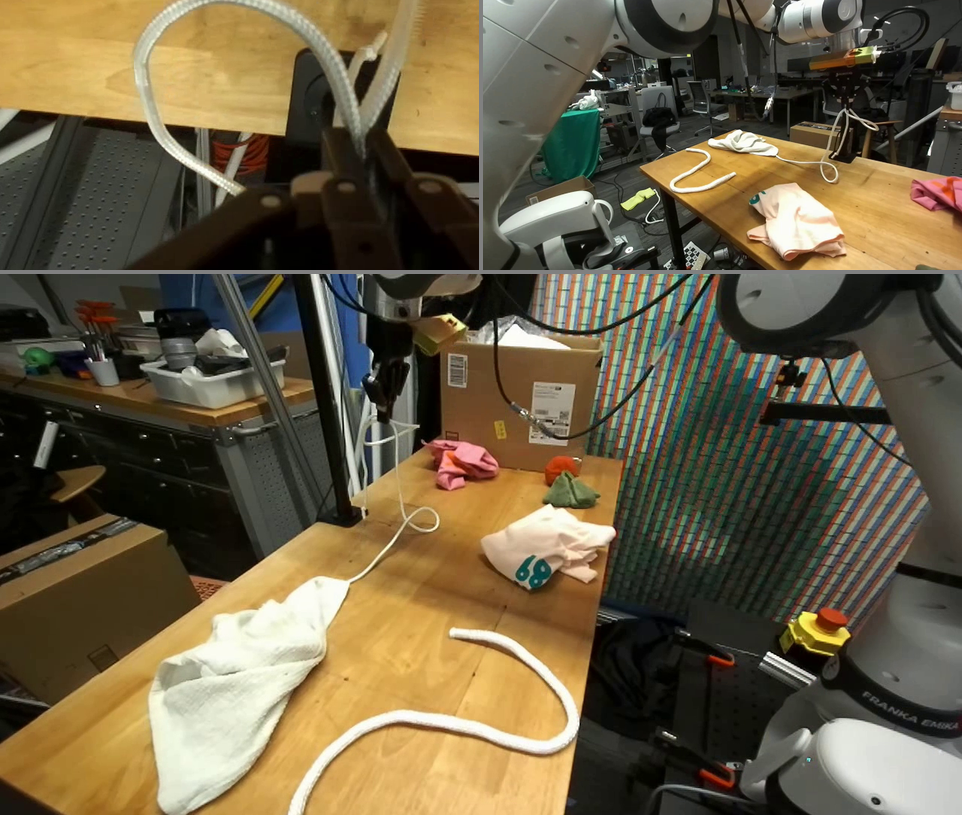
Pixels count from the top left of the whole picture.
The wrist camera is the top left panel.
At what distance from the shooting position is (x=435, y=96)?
39.8cm

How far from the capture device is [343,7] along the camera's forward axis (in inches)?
14.32

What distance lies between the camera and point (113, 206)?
1225mm

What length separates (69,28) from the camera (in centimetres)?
39.6

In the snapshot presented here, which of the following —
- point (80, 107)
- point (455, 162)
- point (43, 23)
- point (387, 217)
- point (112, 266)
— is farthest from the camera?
point (112, 266)

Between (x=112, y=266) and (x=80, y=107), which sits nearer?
(x=80, y=107)

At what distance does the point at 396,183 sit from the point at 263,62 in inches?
10.61

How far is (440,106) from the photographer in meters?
0.40

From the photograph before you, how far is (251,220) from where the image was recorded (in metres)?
0.12

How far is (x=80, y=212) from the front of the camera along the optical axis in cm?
118.6

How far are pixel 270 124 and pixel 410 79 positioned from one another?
0.372ft

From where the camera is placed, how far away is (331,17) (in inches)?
14.53

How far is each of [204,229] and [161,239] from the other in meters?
1.10

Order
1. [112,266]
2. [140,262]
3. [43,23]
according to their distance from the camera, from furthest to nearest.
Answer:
[112,266], [43,23], [140,262]

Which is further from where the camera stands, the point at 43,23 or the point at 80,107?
the point at 80,107

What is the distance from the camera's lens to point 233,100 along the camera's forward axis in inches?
16.55

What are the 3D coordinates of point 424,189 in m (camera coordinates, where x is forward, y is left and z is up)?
(0.128, -0.044, -0.013)

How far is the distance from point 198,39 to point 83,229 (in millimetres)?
858

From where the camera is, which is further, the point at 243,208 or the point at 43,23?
the point at 43,23

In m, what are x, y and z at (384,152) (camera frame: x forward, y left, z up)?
(0.152, -0.041, -0.005)

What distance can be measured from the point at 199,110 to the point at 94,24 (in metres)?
0.10

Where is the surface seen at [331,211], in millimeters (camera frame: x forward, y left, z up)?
(118, -20, -17)

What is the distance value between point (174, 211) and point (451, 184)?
1.26 meters
